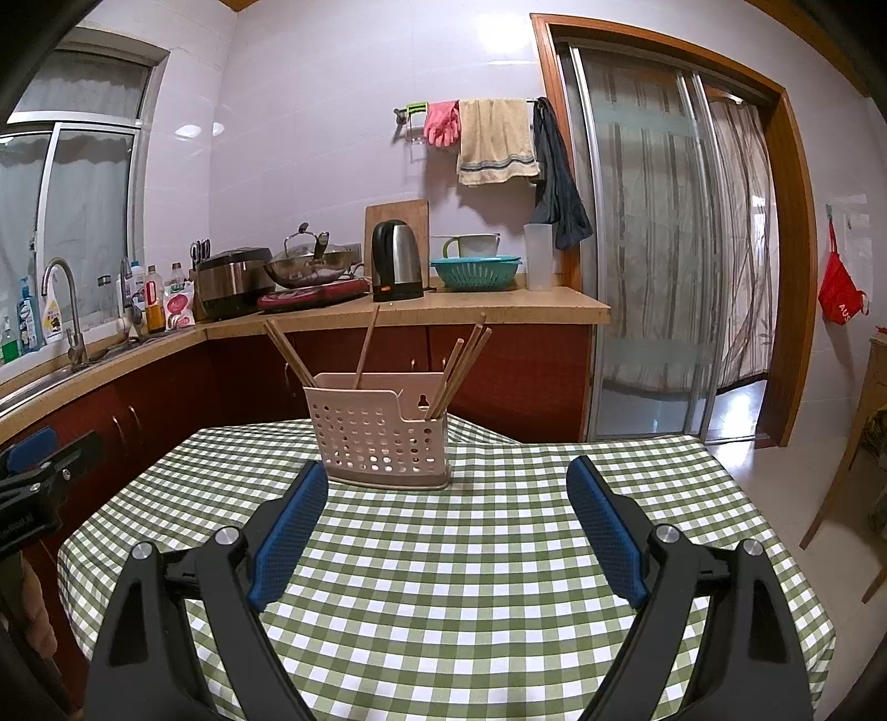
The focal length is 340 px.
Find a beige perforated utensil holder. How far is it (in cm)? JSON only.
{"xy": [374, 434], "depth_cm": 41.7}
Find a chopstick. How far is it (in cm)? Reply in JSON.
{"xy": [287, 351], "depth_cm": 39.5}
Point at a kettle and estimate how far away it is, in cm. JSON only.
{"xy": [395, 251], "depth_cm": 87.6}
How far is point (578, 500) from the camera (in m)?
0.103
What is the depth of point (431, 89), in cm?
102.3
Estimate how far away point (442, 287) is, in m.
1.244
